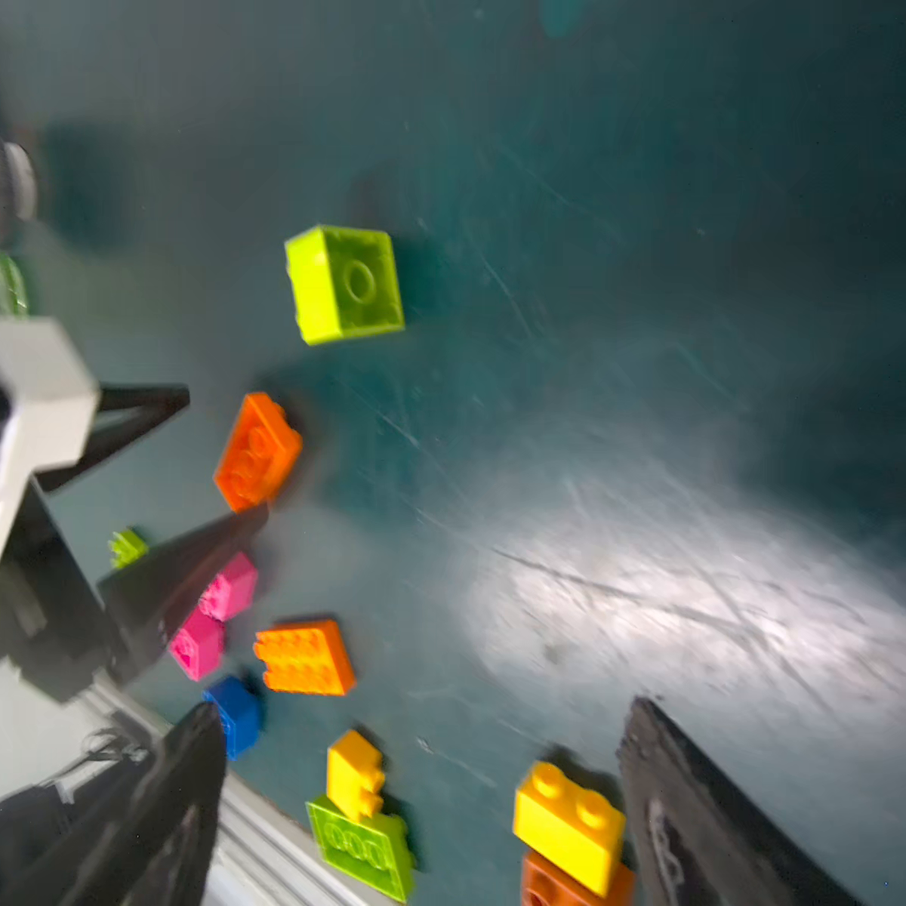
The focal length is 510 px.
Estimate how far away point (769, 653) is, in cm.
13.2
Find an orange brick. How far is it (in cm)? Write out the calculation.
Location: (301, 652)
Endpoints: (300, 623), (307, 693)
Size in pixels = sqrt((307 - 300)^2 + (693 - 623)^2) = 70 px
Real size ≈ 3.7 cm
Distance from the camera = focal length * real size / size in pixels = 510 * 3.7 / 70 = 27.0 cm
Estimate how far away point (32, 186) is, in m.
0.400
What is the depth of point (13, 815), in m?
0.405
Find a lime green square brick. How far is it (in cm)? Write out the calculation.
Location: (341, 262)
Endpoints: (294, 288), (396, 272)
Size in pixels = sqrt((396 - 294)^2 + (288 - 272)^2) = 103 px
Real size ≈ 3.7 cm
Distance from the camera = focal length * real size / size in pixels = 510 * 3.7 / 103 = 18.3 cm
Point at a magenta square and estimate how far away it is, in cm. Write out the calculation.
Location: (226, 599)
Endpoints: (211, 617), (253, 565)
Size in pixels = sqrt((253 - 211)^2 + (617 - 565)^2) = 67 px
Real size ≈ 3.8 cm
Distance from the camera = focal length * real size / size in pixels = 510 * 3.8 / 67 = 28.9 cm
